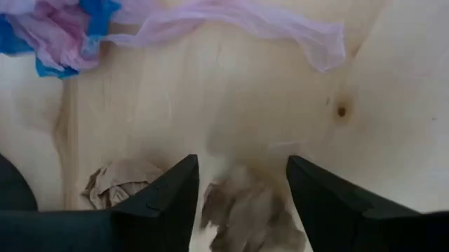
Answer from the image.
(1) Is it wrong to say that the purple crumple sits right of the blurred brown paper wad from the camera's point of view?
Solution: yes
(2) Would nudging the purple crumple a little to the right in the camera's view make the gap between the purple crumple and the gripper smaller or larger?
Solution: smaller
